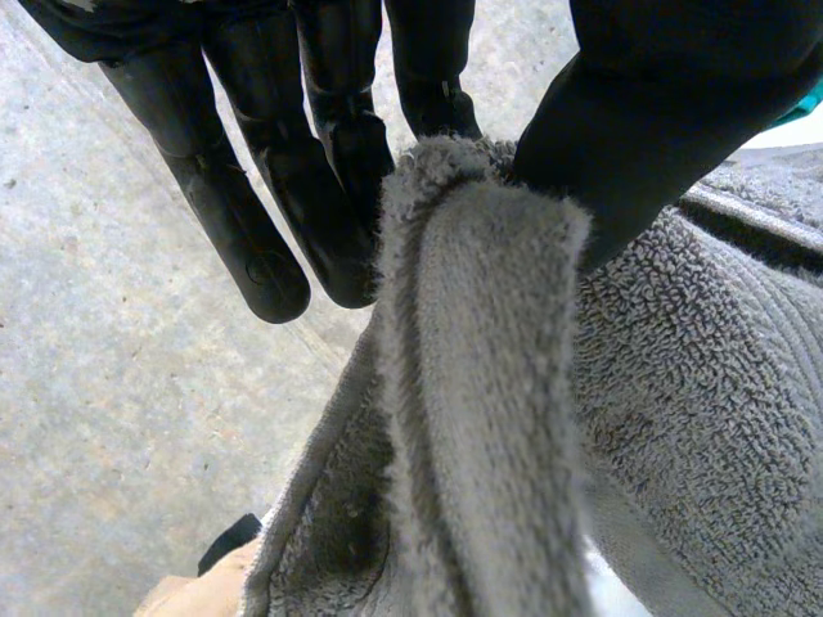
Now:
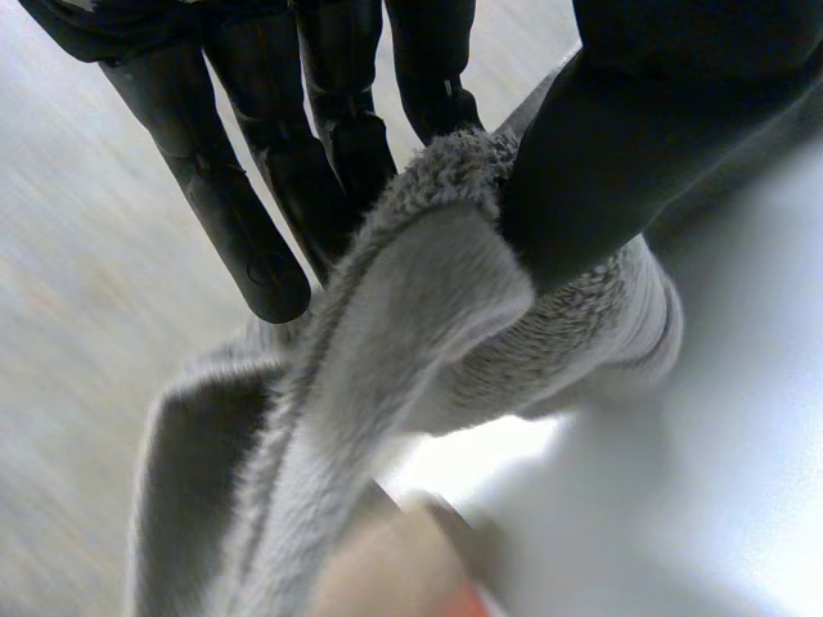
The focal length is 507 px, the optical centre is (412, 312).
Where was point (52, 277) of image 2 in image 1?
out of view
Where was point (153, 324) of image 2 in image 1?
[38, 355]
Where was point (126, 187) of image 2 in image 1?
[19, 213]
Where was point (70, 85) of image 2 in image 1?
out of view
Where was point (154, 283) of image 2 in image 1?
[43, 313]
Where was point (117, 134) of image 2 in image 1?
[13, 159]
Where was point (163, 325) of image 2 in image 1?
[50, 357]
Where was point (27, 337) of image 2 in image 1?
out of view
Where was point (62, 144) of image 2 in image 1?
out of view
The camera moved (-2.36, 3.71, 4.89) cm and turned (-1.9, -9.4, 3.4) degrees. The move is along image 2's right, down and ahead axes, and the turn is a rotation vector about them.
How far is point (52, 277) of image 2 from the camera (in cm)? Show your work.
In image 1: out of view, so can't triangulate
Depth by eye: about 55.3 cm
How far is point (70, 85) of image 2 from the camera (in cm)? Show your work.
In image 1: out of view, so can't triangulate
Depth by eye: about 56.8 cm
